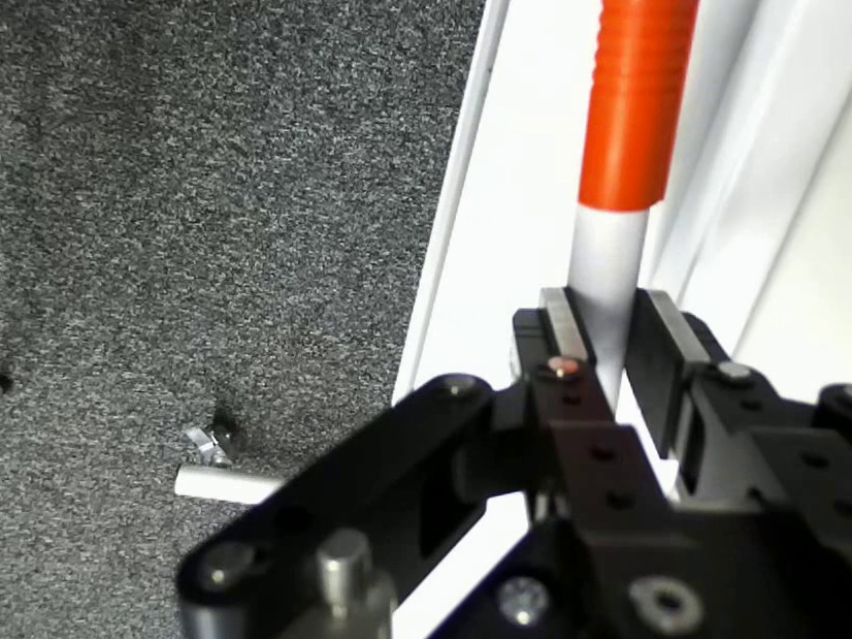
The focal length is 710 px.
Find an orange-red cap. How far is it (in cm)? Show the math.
Position in the image: (648, 19)
Opposite edges: (591, 95), (678, 105)
Size in the image = √((678 - 591)² + (105 - 95)²) = 88 px
True size ≈ 1.8 cm
Depth = focal length · true size / size in the image = 710 · 1.8 / 88 = 14.5 cm
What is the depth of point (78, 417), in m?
1.03
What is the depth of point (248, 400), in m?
1.03
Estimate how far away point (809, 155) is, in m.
0.20
